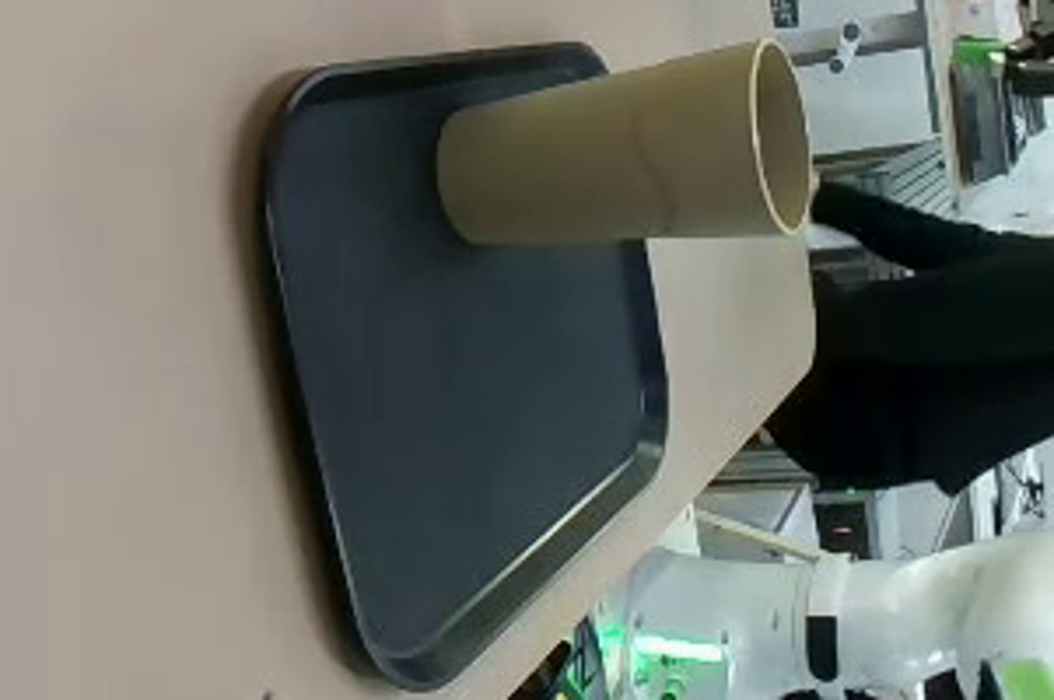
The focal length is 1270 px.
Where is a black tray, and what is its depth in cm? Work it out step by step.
Position in the image: (474, 383)
Edge pixels: (411, 61), (524, 598)
Apparent size = √((524 − 411)² + (598 − 61)²) = 549 px
Real size ≈ 26.3 cm
Depth = focal length × real size / apparent size = 1270 × 26.3 / 549 = 60.8 cm
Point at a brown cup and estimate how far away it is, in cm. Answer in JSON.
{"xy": [691, 148], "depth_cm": 51.8}
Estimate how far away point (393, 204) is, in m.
0.546
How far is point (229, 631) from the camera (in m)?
0.421
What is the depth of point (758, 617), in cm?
101.9
